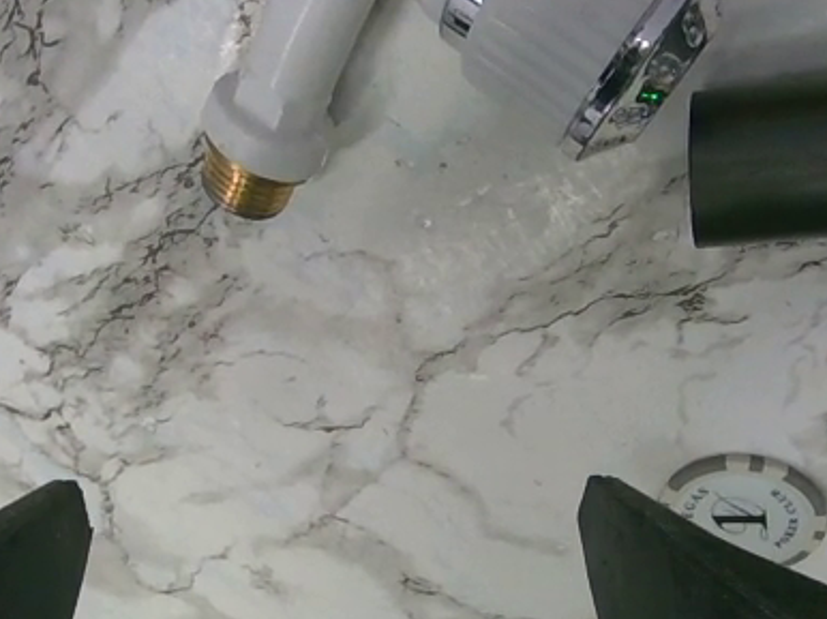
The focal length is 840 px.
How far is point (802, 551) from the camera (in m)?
0.215
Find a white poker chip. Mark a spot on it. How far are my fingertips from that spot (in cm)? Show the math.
Where the fingertips would meet: pixel (333, 499), depth ~ 14.9 cm
White poker chip: pixel (744, 500), depth ~ 21.1 cm
Ahead = object depth - fingertip depth = 21.1 - 14.9 = 6.2 cm
Right of the fingertips ~ 10.1 cm
Down from the fingertips ~ 0.9 cm
Total distance = sqrt(ahead**2 + right**2 + down**2) = sqrt(6.2**2 + 10.1**2 + 0.9**2) = 11.9 cm
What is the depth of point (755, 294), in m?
0.179
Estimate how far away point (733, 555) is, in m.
0.103
